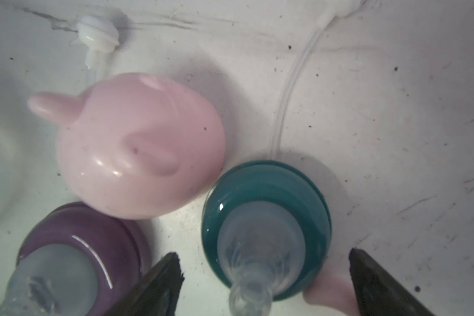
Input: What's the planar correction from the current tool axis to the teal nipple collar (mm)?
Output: Adjust 1 mm to the right and 21 mm up.
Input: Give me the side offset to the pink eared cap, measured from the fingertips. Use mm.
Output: 44 mm to the left, more or less.
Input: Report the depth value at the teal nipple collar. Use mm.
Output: The teal nipple collar sits about 89 mm away.
